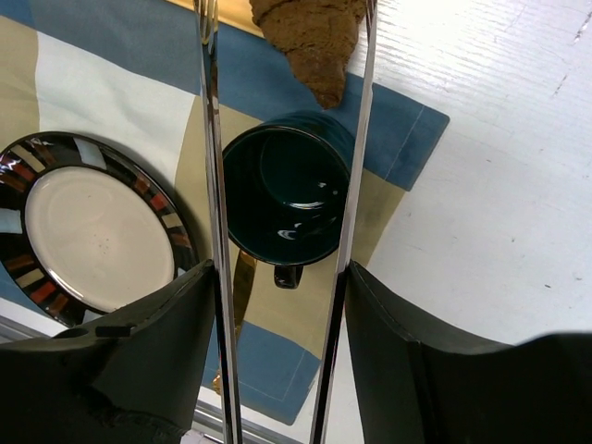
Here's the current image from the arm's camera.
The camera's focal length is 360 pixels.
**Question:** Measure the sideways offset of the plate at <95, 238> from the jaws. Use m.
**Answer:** left by 0.192

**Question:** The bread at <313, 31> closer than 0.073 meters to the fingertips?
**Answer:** no

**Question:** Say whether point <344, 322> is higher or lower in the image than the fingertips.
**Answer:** lower

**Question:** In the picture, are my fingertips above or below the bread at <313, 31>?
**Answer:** below

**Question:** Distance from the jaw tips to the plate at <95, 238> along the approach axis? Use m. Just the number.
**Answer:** 0.132

